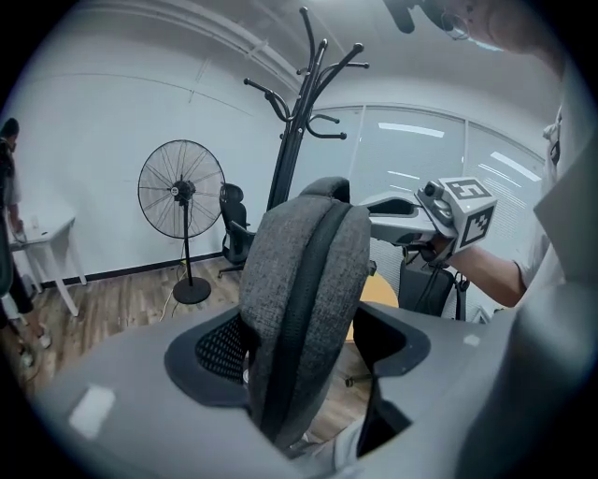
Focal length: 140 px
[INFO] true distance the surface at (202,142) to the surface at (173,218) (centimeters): 95.5
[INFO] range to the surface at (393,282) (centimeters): 125.3
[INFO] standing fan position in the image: (182,192)
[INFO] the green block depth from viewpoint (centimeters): Not in view.
